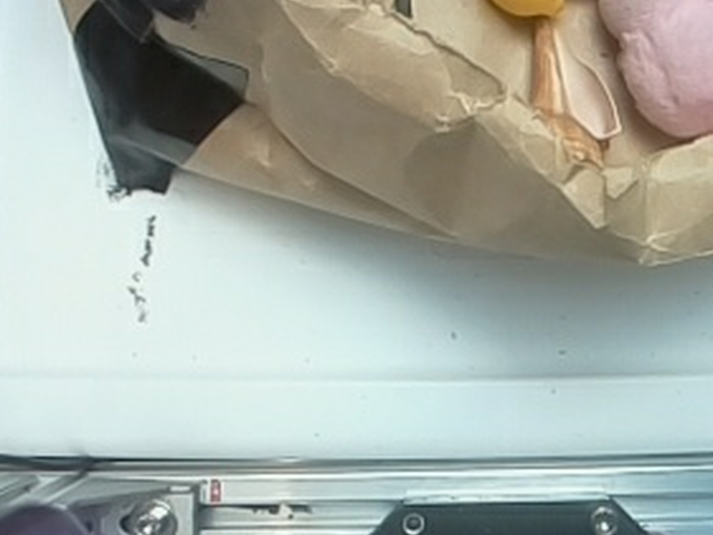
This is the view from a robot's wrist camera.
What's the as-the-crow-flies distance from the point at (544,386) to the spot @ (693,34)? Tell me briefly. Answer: Approximately 11.9 cm.
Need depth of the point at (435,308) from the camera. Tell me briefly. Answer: 27.7 cm or so.
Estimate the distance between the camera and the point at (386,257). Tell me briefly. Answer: 27.9 cm, roughly.
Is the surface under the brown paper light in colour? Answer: Yes, the surface under the brown paper is a pale white.
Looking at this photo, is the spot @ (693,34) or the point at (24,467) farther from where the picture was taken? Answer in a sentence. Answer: The point at (24,467) is further.
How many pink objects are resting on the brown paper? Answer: There is one clearly pink object in view on the brown paper.
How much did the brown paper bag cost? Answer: The photo can't show what the brown paper bag cost.
